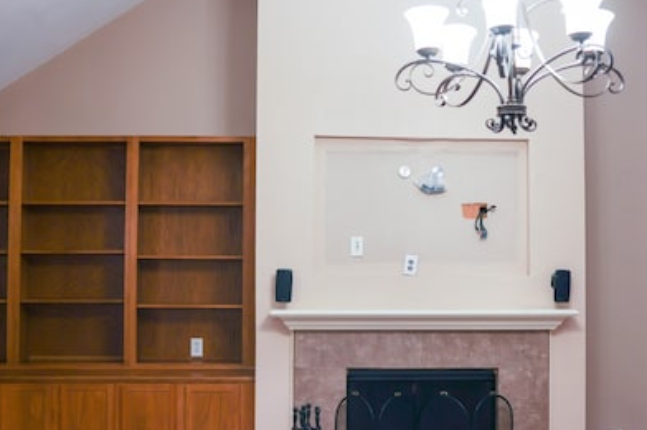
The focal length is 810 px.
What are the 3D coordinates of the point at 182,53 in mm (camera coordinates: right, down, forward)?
(-938, -1077, 5421)

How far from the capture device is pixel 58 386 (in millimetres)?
4799

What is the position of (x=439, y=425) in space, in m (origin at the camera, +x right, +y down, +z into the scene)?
(0.68, 1.23, 4.67)

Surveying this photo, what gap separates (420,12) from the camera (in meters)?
2.76

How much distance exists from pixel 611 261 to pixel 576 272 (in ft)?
2.64

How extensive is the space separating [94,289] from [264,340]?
54.6 inches

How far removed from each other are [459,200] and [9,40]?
2.81 m

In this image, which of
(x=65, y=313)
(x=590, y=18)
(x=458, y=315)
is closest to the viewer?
(x=590, y=18)

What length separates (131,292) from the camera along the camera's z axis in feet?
16.7

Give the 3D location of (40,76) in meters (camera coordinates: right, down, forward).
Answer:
(-1.86, -0.91, 5.38)

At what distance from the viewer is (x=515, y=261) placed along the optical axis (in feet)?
15.4

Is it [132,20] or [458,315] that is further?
[132,20]

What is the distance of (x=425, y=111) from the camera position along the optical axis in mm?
4696

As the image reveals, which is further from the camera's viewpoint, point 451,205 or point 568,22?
point 451,205

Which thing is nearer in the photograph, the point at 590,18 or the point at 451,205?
the point at 590,18

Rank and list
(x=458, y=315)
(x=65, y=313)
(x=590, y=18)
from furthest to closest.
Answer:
(x=65, y=313)
(x=458, y=315)
(x=590, y=18)

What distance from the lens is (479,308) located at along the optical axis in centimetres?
466

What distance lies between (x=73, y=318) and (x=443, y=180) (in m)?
2.59

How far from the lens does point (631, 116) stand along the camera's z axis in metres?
5.37

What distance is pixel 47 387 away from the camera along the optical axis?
4797mm

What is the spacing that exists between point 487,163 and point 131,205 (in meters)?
2.22

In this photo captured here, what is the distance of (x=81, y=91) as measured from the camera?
5390 mm

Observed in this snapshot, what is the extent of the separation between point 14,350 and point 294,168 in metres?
2.11
